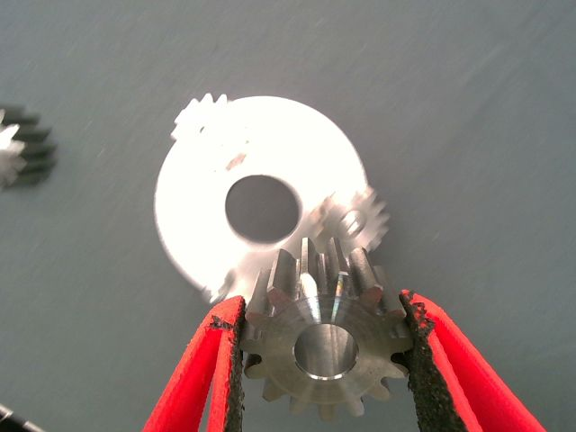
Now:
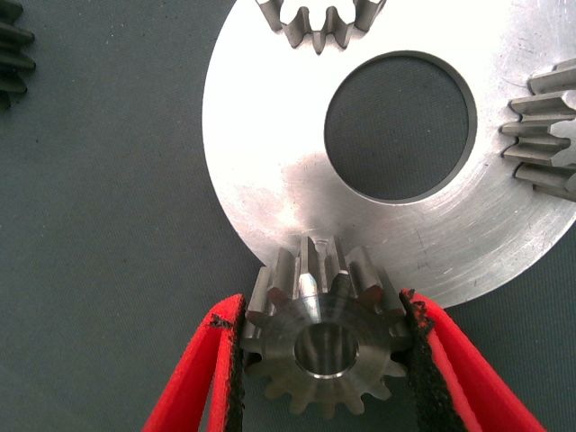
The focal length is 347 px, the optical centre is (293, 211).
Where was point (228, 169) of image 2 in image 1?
[171, 225]
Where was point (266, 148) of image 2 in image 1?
[193, 215]
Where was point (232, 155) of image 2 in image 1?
[174, 217]
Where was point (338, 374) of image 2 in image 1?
moved
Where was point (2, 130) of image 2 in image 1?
[31, 195]
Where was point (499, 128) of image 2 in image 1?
[314, 209]
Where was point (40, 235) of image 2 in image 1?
[52, 258]
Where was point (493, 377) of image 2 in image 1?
on the gripper
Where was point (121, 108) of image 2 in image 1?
[108, 187]
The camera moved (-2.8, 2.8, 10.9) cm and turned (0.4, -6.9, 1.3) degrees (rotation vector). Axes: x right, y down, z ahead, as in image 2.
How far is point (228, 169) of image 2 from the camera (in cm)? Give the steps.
Same point in image 1: (171, 225)
Lens distortion: small
With the camera's turn undone = (171, 225) rotated by (-0.4, 6.9, -1.3) degrees = (217, 229)
Parallax in y = 229 − 169 = 60 px
Pixels from centre = 229 − 211 = 18 px
Depth = (focal length × move down − pixels from centre × move ahead) ÷ parallax = (347 × 2.8 − 18 × 10.9) ÷ 60 = (971.6 − 196.2) ÷ 60 = 775.4 ÷ 60 = 12.9 cm
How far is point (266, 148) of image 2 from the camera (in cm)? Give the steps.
Same point in image 1: (193, 215)
Lens distortion: small
With the camera's turn undone = (193, 215) rotated by (-0.4, 6.9, -1.3) degrees = (237, 219)
Parallax in y = 219 − 148 = 71 px
Pixels from centre = 219 − 211 = 8 px
Depth = (focal length × move down − pixels from centre × move ahead) ÷ parallax = (347 × 2.8 − 8 × 10.9) ÷ 71 = (971.6 − 87.2) ÷ 71 = 884.4 ÷ 71 = 12.5 cm
